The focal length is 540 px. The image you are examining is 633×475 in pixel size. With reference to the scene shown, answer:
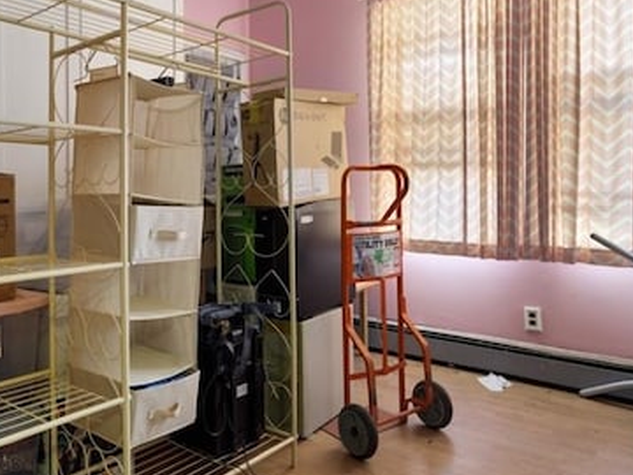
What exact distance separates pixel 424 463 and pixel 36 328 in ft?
5.04

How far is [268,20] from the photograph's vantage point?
4.02 meters

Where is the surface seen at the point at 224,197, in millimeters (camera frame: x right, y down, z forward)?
(-426, -182, 2435)

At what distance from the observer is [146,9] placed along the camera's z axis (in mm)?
1509

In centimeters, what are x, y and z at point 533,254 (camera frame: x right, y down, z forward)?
(112, 8, 300)

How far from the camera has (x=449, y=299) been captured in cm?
337

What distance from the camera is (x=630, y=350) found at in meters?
2.88

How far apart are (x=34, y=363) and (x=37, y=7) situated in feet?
4.94

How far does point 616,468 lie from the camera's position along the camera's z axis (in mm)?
2184

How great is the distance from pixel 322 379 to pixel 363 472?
0.47 meters

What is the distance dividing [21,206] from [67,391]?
886mm

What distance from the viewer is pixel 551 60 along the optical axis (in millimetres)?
2876

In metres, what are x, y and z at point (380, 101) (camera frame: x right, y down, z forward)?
(0.38, -0.85, 3.41)

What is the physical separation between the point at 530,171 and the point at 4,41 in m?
2.60

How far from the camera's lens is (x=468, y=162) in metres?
3.14

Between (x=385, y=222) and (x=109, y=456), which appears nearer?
(x=109, y=456)

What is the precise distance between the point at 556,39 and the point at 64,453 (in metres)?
2.91

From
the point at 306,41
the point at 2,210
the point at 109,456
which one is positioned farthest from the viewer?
the point at 306,41

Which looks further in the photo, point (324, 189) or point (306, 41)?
point (306, 41)

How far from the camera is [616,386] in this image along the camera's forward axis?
262 centimetres

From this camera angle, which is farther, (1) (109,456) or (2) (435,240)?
(2) (435,240)

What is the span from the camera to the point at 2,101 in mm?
2119

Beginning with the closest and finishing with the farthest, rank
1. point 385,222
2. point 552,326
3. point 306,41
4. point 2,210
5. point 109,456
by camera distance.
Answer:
point 2,210, point 109,456, point 385,222, point 552,326, point 306,41
